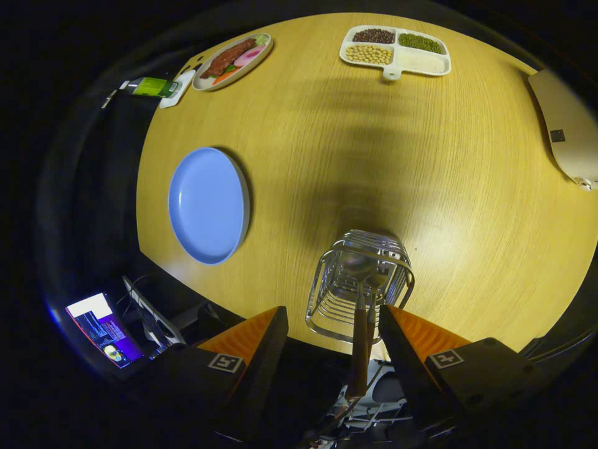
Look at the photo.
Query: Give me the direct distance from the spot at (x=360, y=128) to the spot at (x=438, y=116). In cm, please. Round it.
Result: Best guess: 10 centimetres.
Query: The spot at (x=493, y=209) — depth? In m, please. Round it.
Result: Looks like 0.15 metres.
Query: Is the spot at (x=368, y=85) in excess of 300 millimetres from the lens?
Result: nope
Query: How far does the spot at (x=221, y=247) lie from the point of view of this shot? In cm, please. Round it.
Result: Depth: 33 centimetres.
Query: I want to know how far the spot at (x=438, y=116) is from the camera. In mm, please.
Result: Close to 159 millimetres.
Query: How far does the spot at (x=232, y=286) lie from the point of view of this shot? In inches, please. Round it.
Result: 14 inches from the camera.
